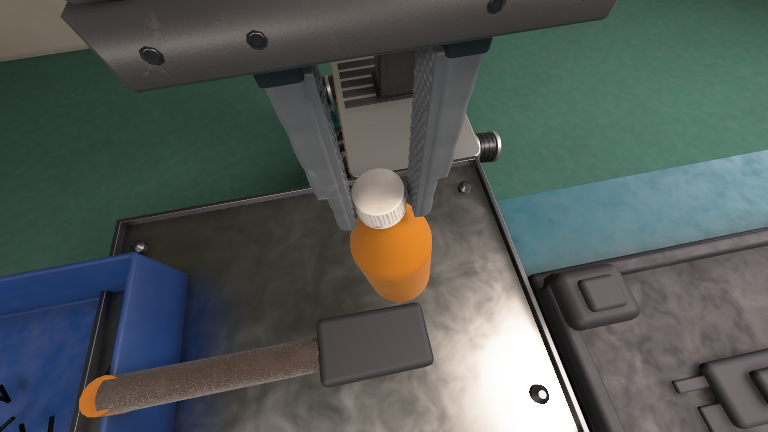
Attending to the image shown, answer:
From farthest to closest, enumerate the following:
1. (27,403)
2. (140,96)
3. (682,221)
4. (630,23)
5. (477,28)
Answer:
(630,23)
(140,96)
(682,221)
(27,403)
(477,28)

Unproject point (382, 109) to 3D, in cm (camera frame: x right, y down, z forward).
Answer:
(-0.4, -30.9, 87.7)

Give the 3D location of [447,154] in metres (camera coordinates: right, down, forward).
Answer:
(0.030, -0.029, 0.145)

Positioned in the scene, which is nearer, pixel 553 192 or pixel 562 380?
pixel 562 380

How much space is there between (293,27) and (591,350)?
0.639m

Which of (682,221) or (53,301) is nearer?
(53,301)

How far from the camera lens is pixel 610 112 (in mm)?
1716

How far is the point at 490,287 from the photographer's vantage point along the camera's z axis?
0.575 metres

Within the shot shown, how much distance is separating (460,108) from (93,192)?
215.5cm

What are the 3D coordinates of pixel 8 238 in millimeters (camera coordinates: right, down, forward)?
(-1856, 111, 1496)

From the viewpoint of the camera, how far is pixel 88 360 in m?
0.526

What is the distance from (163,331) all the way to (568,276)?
0.686m

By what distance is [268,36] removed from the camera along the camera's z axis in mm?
71

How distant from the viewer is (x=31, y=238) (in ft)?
4.894

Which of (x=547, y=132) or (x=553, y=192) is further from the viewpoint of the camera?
(x=547, y=132)

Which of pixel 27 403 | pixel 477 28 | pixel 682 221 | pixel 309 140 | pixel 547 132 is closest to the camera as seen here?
pixel 477 28

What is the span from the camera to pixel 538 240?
639 millimetres

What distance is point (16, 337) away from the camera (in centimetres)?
57.9

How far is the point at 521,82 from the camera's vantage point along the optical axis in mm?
1844

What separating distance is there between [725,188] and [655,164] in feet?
3.604

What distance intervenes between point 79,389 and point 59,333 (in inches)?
5.85

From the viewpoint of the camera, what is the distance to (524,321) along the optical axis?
54.6 cm

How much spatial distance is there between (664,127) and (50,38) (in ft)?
12.687
